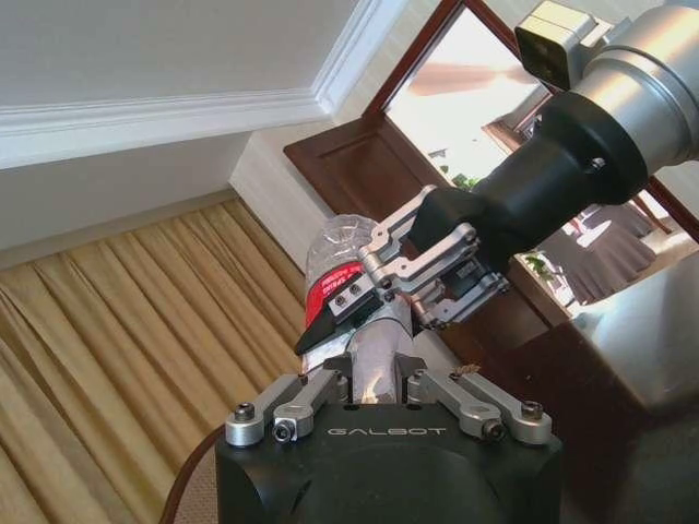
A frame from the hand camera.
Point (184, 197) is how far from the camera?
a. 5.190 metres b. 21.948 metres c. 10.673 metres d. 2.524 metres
d
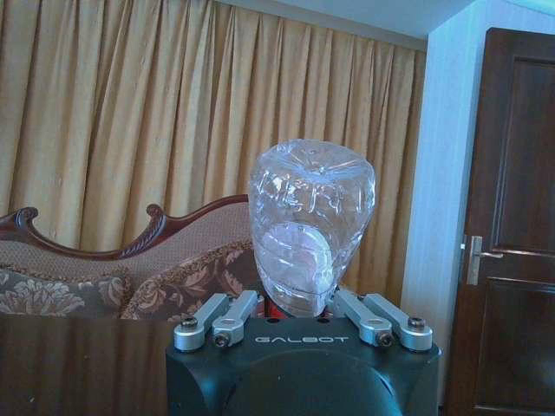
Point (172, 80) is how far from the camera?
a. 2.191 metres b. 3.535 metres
a
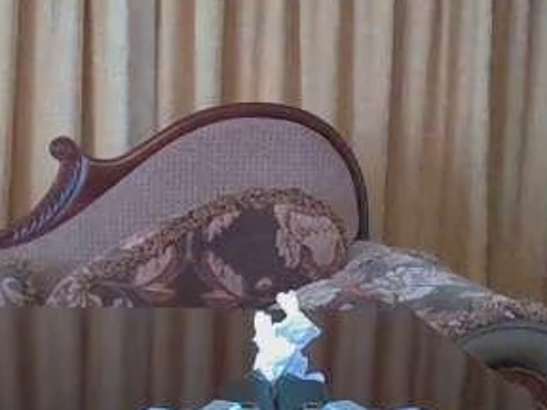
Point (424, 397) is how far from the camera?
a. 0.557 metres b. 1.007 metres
a
